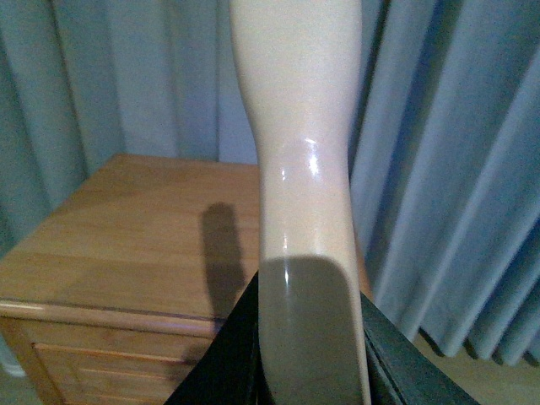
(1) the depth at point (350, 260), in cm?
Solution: 7.5
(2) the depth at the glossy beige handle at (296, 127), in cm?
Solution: 8.4
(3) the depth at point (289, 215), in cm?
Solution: 7.7
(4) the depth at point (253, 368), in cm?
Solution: 6.5
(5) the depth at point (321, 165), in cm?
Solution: 8.2
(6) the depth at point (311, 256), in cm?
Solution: 7.2
